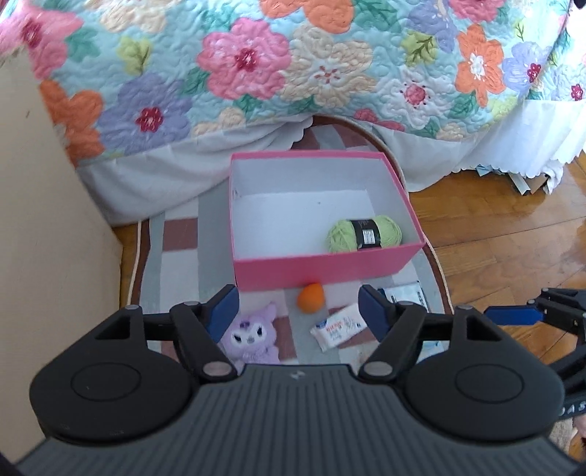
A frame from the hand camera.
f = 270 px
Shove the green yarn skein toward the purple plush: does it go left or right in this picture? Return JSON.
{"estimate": "left"}
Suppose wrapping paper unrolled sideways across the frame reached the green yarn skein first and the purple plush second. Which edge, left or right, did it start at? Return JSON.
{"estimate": "right"}
